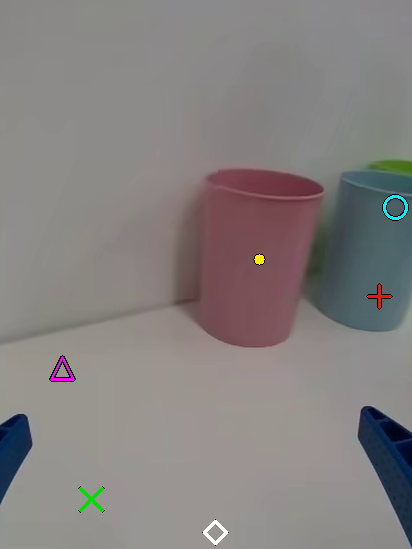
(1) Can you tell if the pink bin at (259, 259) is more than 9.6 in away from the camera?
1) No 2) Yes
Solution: 2)
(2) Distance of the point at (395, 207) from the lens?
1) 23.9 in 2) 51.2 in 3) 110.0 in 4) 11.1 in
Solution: 1)
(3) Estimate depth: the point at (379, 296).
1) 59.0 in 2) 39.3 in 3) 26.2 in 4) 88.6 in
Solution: 3)
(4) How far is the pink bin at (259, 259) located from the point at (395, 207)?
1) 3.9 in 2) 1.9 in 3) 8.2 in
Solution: 3)
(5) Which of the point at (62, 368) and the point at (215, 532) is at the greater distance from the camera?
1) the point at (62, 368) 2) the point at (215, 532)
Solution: 1)
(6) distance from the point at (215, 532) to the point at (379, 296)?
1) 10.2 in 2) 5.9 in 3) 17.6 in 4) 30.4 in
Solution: 3)
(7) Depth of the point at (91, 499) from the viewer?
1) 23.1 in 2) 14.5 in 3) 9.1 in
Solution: 2)
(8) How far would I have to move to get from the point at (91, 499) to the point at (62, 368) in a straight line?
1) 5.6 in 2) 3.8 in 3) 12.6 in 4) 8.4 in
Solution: 4)
